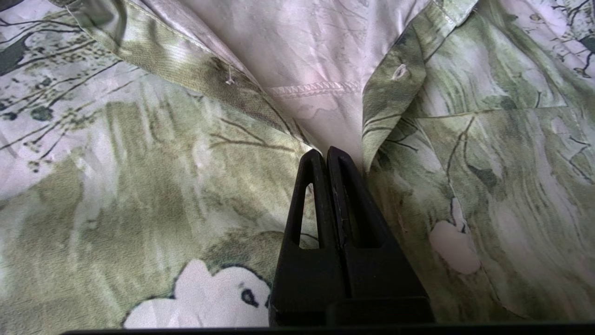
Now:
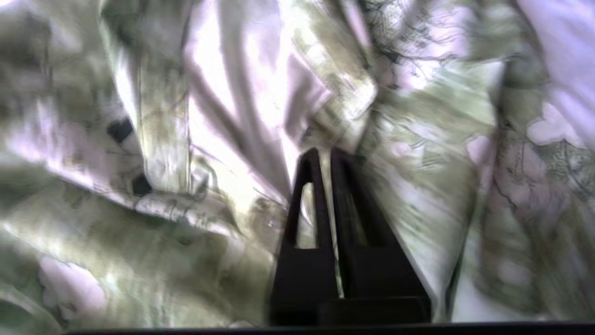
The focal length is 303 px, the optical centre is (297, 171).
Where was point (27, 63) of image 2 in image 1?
out of view
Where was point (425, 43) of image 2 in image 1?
out of view
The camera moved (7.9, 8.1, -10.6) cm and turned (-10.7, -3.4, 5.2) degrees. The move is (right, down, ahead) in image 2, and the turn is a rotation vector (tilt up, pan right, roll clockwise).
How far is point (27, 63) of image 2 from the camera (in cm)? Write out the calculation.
Same point in image 1: out of view, so can't triangulate
Estimated depth ≈ 20.5 cm
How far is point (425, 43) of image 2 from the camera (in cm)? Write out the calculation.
Same point in image 1: out of view, so can't triangulate
Estimated depth ≈ 24.1 cm
